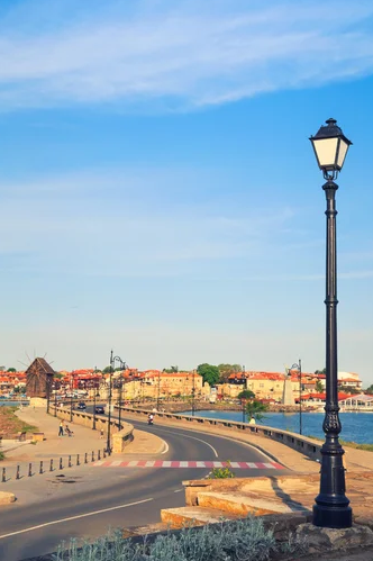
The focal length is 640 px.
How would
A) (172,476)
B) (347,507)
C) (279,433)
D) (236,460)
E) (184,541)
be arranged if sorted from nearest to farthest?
(184,541), (347,507), (172,476), (236,460), (279,433)

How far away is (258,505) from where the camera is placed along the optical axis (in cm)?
1136

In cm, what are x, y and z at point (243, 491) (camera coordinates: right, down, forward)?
(118, 439, 1335)

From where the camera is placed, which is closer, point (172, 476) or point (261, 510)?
point (261, 510)

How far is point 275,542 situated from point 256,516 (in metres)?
1.79

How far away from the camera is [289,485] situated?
15001 millimetres

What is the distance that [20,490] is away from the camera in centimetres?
2440

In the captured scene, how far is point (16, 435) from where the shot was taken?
59.3 meters

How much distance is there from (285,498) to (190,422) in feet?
206

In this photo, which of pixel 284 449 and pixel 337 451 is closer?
pixel 337 451

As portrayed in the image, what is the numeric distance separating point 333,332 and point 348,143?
3.15m

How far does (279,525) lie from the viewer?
30.3 feet

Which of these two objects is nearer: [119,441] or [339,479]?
[339,479]

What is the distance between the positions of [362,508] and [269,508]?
1.75 metres

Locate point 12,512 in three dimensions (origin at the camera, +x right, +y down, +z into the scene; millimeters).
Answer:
(-5243, 6998, 19561)

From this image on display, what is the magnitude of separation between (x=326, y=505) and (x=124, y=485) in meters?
18.5

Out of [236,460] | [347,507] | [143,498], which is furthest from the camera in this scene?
[236,460]

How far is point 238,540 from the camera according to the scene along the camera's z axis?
25.1 ft

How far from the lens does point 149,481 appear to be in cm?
2733

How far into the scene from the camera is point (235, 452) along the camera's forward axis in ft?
137

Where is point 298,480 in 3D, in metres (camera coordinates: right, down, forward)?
(2.73, 4.89, 15.65)

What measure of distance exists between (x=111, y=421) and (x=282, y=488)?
55818 millimetres

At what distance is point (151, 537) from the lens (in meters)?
8.12
